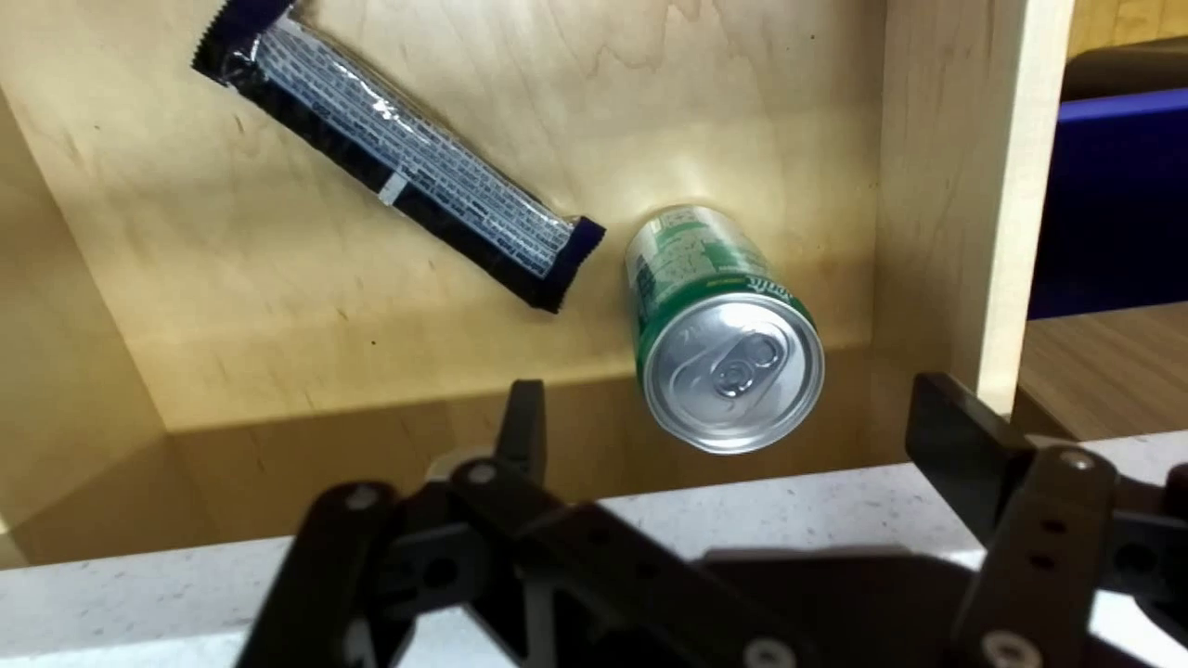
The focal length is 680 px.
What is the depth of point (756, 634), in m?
0.07
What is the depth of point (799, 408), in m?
0.21
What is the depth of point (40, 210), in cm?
27.1
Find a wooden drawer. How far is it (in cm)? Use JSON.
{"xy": [261, 316], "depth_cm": 30.1}
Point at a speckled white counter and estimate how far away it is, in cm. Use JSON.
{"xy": [798, 511], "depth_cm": 17.6}
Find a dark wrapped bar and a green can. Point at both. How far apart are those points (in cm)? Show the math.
Dark wrapped bar: pixel (408, 165), depth: about 25.3 cm
Green can: pixel (724, 326), depth: about 19.9 cm
Offset in the image plane: about 12.3 cm
Depth offset = 25.3 - 19.9 = 5.4 cm
Straight-line distance = sqrt(offset in the image plane^2 + depth offset^2) = sqrt(12.3^2 + 5.4^2) = 13.4 cm
